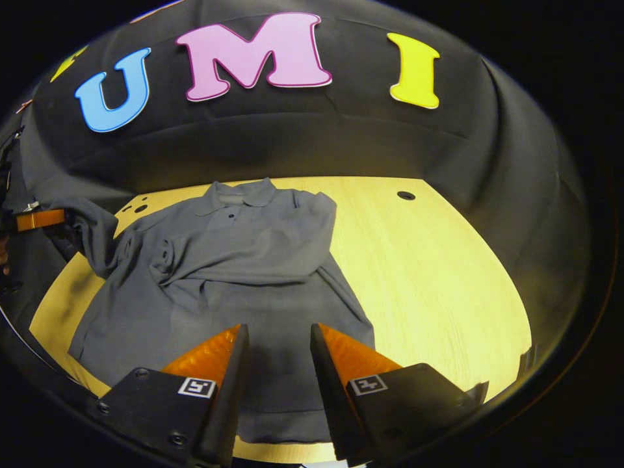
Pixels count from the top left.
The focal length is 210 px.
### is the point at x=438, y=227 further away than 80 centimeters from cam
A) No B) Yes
A) No

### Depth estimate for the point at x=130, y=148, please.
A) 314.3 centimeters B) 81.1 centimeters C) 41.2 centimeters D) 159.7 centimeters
C) 41.2 centimeters

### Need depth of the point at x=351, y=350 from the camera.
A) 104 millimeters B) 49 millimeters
A) 104 millimeters

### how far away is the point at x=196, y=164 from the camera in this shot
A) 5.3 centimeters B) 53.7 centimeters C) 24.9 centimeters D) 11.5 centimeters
B) 53.7 centimeters

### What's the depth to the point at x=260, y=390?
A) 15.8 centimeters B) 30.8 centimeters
A) 15.8 centimeters

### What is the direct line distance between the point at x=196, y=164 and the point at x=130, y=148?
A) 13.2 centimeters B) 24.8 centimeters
B) 24.8 centimeters

